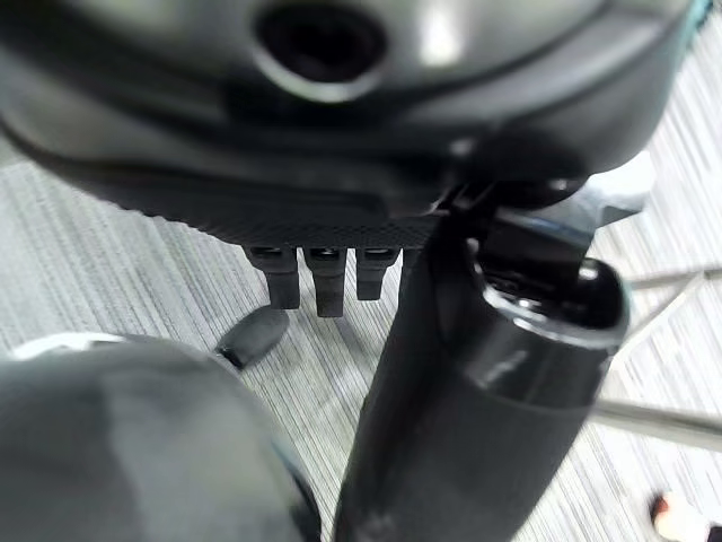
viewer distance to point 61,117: 2.0 in
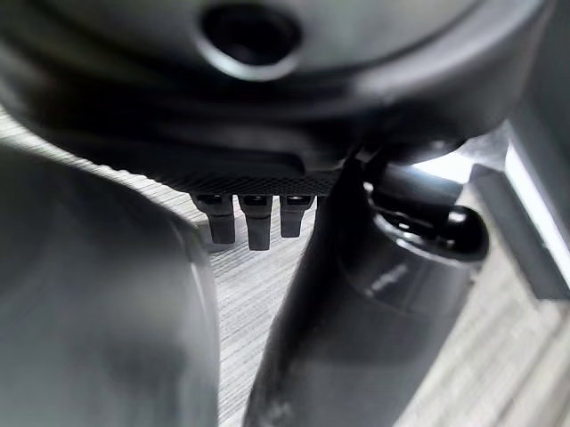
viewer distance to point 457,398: 25.7 in
